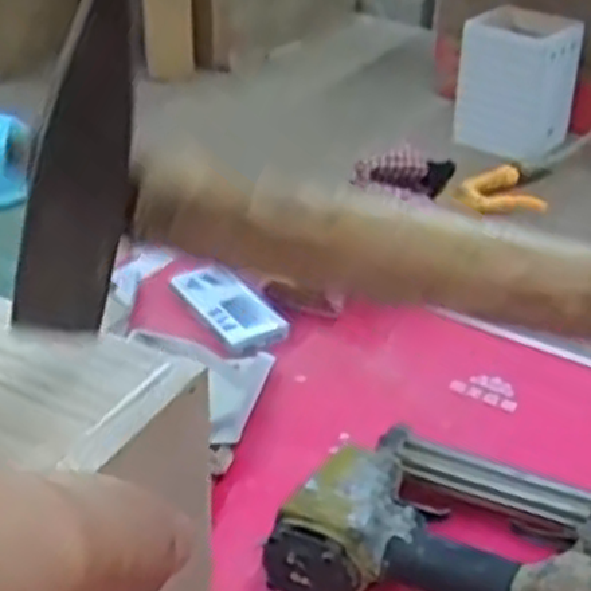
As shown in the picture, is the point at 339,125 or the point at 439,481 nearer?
the point at 439,481

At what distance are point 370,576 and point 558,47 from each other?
807 millimetres

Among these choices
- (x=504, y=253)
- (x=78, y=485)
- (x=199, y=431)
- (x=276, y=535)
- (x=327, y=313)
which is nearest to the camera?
(x=78, y=485)

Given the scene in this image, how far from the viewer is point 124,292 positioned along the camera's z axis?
0.926 metres

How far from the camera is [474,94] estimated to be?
47.87 inches

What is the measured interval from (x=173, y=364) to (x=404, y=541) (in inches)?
16.25

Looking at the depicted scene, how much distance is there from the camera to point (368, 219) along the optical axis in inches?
7.87

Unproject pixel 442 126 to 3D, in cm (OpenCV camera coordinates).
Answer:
(19.3, -22.0, 133.7)

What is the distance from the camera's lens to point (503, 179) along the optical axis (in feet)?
3.695

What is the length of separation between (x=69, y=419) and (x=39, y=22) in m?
1.336

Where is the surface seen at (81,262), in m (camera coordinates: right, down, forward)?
(-0.039, -0.006, 0.194)

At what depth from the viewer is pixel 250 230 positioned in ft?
0.643

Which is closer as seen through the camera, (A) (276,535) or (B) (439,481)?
(A) (276,535)

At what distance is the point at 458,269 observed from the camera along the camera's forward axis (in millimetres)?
207

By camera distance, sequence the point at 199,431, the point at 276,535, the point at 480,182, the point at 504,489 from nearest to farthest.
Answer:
1. the point at 199,431
2. the point at 276,535
3. the point at 504,489
4. the point at 480,182

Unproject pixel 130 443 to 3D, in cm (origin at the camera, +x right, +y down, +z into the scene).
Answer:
(-3.3, 3.0, 20.8)

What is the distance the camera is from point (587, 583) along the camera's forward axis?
56.0 cm

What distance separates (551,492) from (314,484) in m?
0.162

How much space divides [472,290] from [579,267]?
0.080 ft

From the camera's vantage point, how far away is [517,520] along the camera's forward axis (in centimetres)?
65.5

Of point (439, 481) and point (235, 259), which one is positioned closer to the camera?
point (235, 259)

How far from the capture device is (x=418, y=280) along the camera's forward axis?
20.7cm

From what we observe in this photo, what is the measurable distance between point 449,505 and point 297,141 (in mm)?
870
